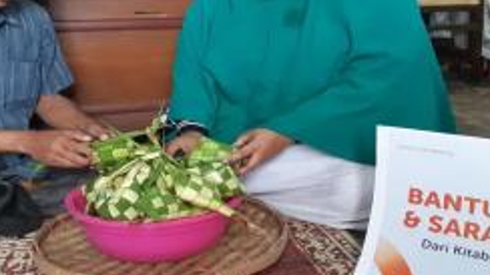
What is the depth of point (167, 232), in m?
1.492
